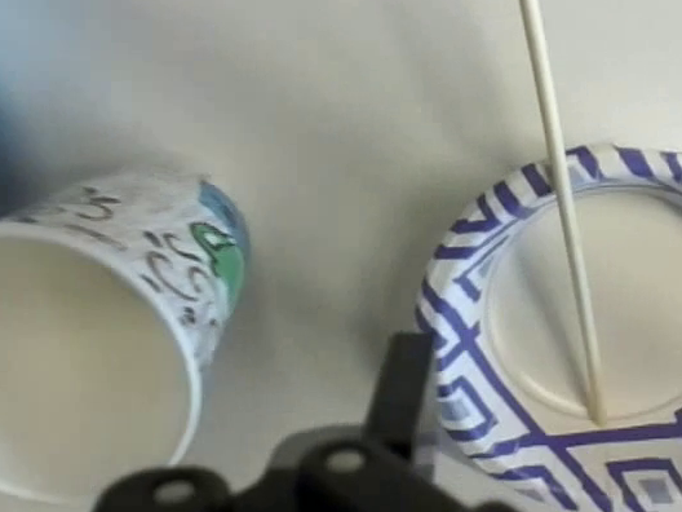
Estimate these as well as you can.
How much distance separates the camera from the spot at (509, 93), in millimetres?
Estimated at 338 mm.
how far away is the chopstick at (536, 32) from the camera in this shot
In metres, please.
Close to 0.322 m.
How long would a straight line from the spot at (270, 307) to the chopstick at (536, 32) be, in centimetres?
~15.3 cm
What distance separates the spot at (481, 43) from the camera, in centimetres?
The camera is 33.3 cm from the spot at (481, 43).
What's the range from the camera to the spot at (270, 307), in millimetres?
The camera is 393 mm from the spot at (270, 307).
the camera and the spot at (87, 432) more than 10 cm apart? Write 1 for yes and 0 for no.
1
